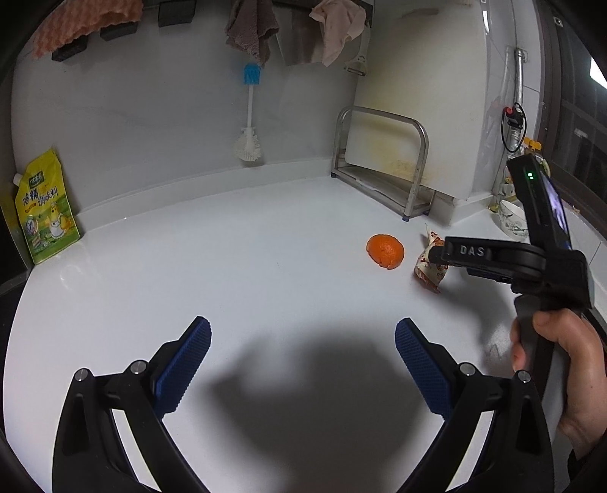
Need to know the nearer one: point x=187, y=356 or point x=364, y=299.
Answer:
point x=187, y=356
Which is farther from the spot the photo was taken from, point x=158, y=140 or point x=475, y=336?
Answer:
point x=158, y=140
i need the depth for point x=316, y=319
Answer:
approximately 20.4 centimetres
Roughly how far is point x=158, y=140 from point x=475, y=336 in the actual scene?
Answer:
approximately 51.5 centimetres
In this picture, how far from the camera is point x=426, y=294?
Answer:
approximately 23.6 centimetres
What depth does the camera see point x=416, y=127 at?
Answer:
approximately 28.3 centimetres
